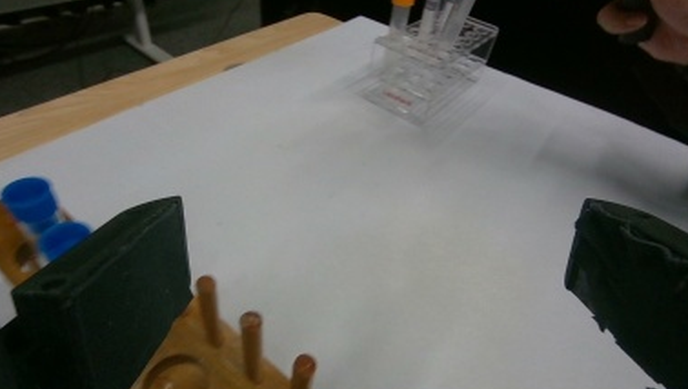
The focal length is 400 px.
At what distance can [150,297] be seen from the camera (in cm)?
7.3

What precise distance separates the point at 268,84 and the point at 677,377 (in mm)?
455

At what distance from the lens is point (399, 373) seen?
24.0 cm

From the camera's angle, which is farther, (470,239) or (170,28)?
(170,28)

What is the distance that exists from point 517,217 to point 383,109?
0.626 ft

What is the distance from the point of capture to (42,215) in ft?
0.494

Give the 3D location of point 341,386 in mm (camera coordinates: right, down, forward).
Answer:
(-2, 113, 230)

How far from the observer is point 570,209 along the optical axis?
370 mm

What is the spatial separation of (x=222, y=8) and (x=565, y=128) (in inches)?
84.64

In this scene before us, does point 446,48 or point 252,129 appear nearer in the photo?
point 252,129

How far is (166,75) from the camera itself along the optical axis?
48.9 cm

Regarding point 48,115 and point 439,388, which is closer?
point 439,388

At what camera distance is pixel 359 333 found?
0.255 metres

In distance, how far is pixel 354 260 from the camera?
0.297m

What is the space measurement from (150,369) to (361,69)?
17.76 inches

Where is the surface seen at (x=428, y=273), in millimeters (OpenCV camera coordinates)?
(63, 60, 297)

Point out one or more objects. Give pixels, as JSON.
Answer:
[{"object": "clear rack", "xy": [426, 66]}]

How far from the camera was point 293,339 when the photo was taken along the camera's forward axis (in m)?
0.247
